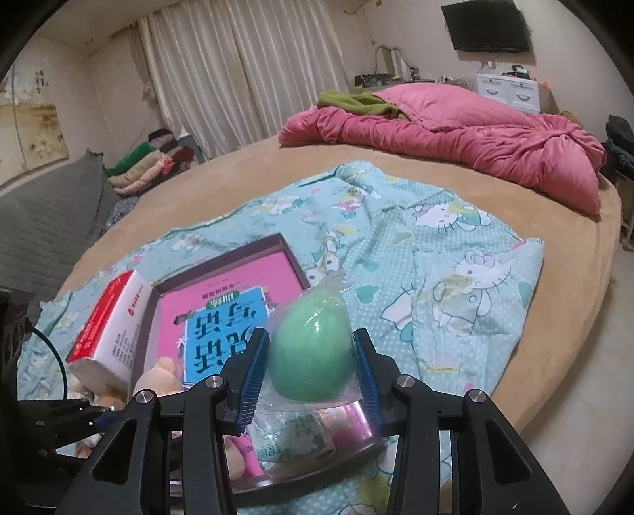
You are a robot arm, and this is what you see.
Which is the more faraway one, the Hello Kitty cloth near <436, 246> or the pink quilt near <456, 131>? the pink quilt
How far back from the lens is point <387, 319>, in cm? 22.4 cm
If you stretched a string from point <226, 173> straight to the Hello Kitty cloth near <436, 246>, how long would it be, in cm? 94.5 cm
Give me the range from the camera to point <178, 220>. I need it in cm. 64.7 cm
From the camera's point of view, which is nearer: point <213, 260> or point <318, 62>? point <213, 260>
If you stretched a string from point <196, 261> straight to the pink quilt near <456, 131>, how long would it be, in cm? 65.8 cm
Estimate the camera's range to point <196, 261>. I need it in cm. 43.2 cm
Tell me the distance from the viewpoint to point <226, 173>. I need it in cm. 95.8 cm
